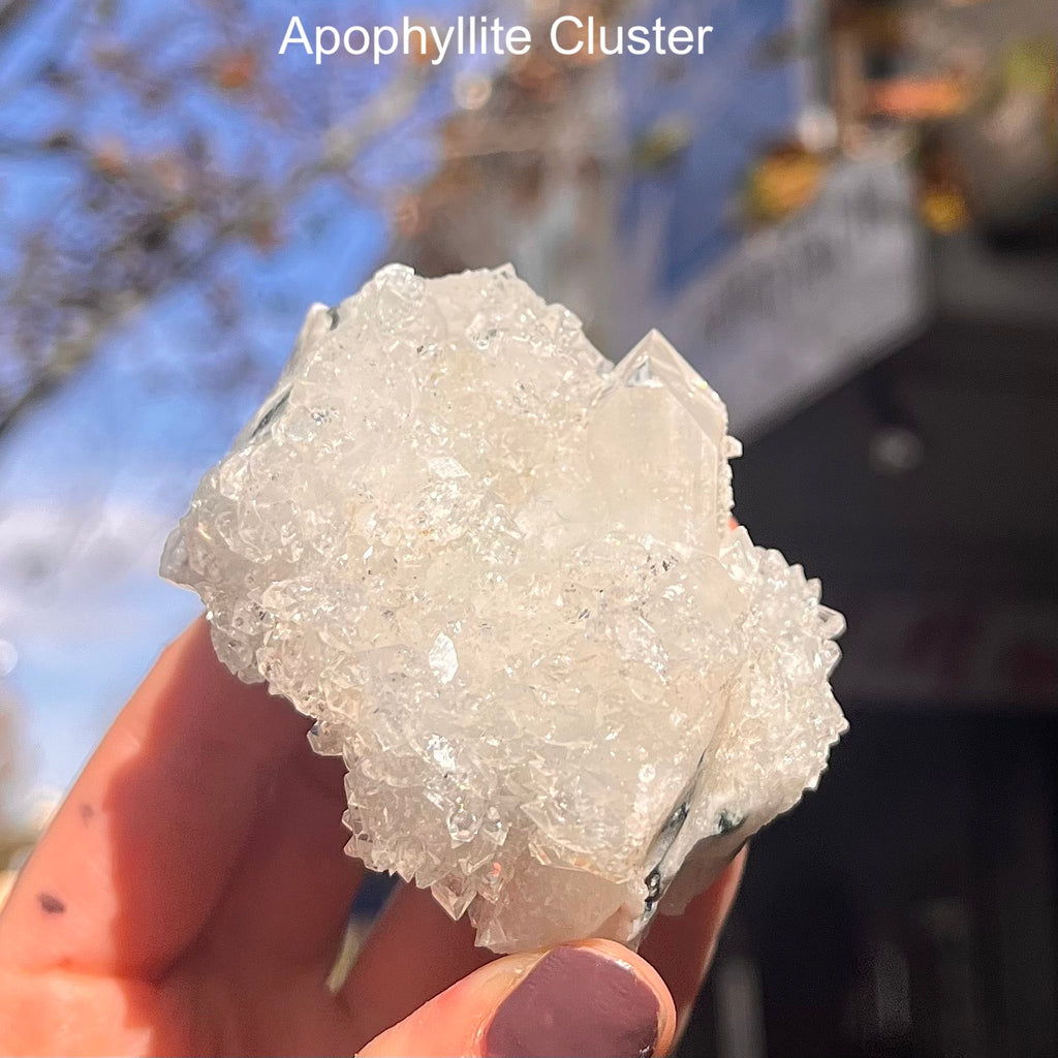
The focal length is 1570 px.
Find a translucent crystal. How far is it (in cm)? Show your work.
Pixel: (517, 604)
Opposite edges: (305, 323), (717, 869)
Size in the image = sqrt((717 - 305)^2 + (869 - 323)^2) = 684 px
True size ≈ 6.1 cm
Distance = focal length * true size / size in the image = 1570 * 6.1 / 684 = 14.0 cm
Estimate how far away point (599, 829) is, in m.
0.132
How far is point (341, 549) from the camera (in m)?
0.140
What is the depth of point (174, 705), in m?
0.159
